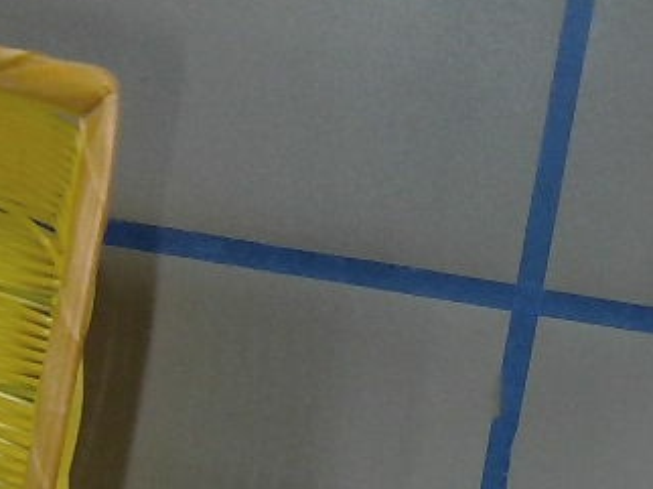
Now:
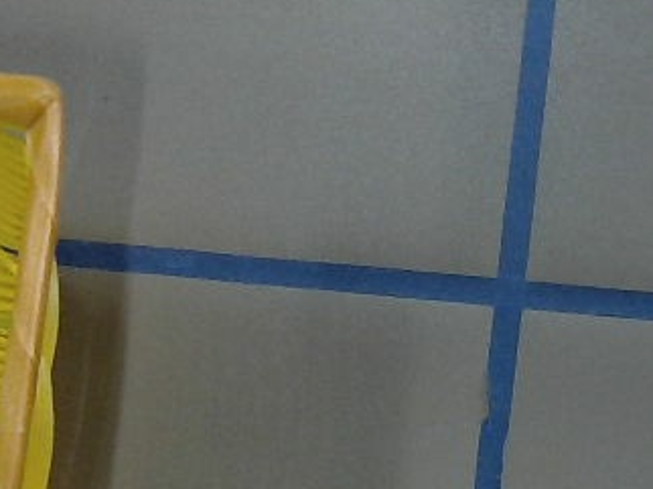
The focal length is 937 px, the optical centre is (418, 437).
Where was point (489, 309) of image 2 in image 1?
[507, 313]
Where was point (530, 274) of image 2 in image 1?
[547, 283]
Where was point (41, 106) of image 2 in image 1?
[99, 96]
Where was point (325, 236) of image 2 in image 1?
[353, 232]
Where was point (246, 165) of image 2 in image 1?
[279, 156]
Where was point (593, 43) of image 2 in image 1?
[622, 65]
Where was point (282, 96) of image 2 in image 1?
[319, 91]
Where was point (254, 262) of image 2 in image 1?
[282, 253]
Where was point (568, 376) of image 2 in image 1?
[577, 382]
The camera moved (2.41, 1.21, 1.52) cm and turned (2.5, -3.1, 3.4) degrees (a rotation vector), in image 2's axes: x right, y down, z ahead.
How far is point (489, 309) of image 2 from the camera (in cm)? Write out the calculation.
Match in image 1: (507, 313)
Lens distortion: small
Without the rotation = (507, 313) rotated by (-2.5, 3.1, -3.4) degrees = (552, 347)
Disparity in x = 552 − 489 = 63 px
Pixels from centre = 552 − 418 = 134 px
Depth = (focal length × move right − pixels from centre × move ahead) / disparity = (937 × 2.41 − 134 × 1.52) / 63 = (2258.17 − 203.68) / 63 = 2054.49 / 63 = 32.6 cm
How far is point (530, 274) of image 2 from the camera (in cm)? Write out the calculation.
Match in image 1: (547, 283)
Lens distortion: small
Without the rotation = (547, 283) rotated by (-2.5, 3.1, -3.4) degrees = (590, 315)
Disparity in x = 590 − 530 = 60 px
Pixels from centre = 590 − 418 = 172 px
Depth = (focal length × move right − pixels from centre × move ahead) / disparity = (937 × 2.41 − 172 × 1.52) / 60 = (2258.17 − 261.44) / 60 = 1996.73 / 60 = 33.3 cm
